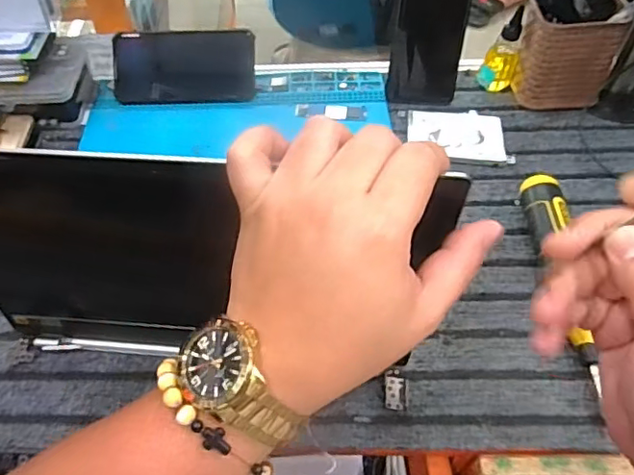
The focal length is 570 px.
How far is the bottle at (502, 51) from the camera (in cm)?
63.2
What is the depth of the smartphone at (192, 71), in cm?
64.8
